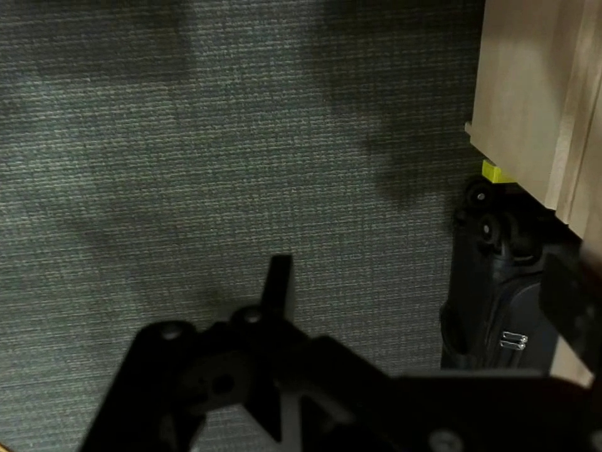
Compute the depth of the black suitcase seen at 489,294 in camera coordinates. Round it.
74 centimeters

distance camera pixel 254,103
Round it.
79 centimeters

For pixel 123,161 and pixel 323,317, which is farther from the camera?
pixel 323,317

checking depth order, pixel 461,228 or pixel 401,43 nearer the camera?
pixel 401,43

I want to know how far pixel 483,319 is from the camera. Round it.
77 centimeters

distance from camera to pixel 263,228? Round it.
90 centimeters

